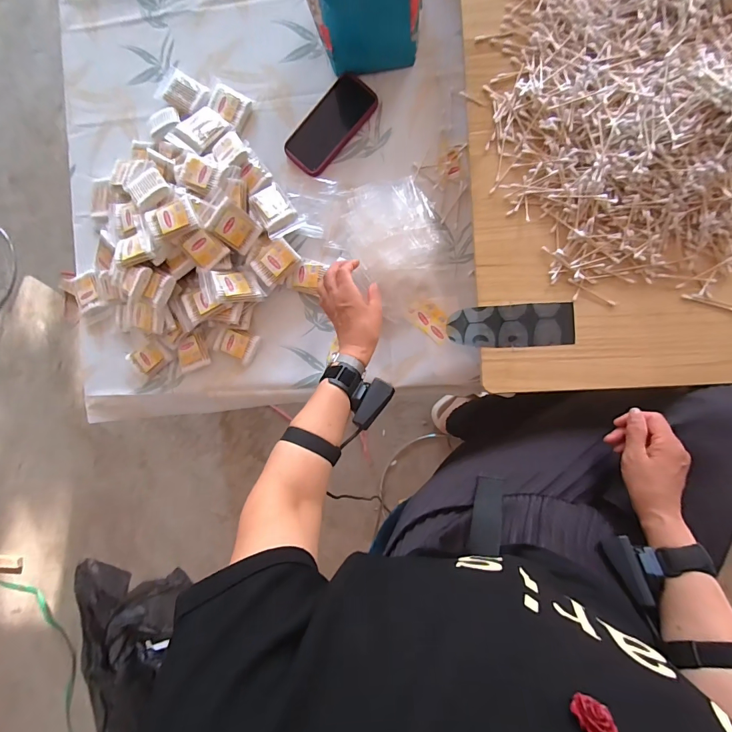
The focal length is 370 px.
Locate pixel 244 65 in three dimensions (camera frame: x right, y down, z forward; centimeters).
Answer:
(-22.4, -55.2, 68.3)

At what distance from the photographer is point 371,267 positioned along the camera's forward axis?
0.610m

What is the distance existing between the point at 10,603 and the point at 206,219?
5.299 ft

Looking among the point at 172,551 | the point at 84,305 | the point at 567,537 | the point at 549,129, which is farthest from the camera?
the point at 172,551

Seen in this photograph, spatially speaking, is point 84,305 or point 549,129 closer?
point 549,129

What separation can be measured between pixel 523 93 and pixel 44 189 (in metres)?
1.471

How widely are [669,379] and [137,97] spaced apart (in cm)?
101.7

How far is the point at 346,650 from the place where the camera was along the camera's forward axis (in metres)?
0.214

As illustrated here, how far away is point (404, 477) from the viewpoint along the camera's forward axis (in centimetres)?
109.0

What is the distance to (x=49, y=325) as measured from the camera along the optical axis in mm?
1307

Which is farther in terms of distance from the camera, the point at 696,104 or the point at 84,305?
the point at 84,305

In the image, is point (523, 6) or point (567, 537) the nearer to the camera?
point (567, 537)

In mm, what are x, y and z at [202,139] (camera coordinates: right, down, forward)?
(-286, -396, 649)

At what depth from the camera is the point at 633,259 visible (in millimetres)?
513

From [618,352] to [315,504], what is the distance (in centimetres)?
46.4

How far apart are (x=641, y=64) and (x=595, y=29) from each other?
0.283 feet

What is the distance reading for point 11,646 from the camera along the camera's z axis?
4.427 ft

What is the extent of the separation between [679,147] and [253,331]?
0.666 m

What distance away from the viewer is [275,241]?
0.617 meters

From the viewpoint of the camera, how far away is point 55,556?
4.229 ft

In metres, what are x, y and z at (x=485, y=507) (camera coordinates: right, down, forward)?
(0.142, 0.167, 0.440)

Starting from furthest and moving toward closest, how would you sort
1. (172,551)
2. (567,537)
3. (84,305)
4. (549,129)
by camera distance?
(172,551) → (84,305) → (549,129) → (567,537)

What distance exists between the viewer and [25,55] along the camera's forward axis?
1301 millimetres
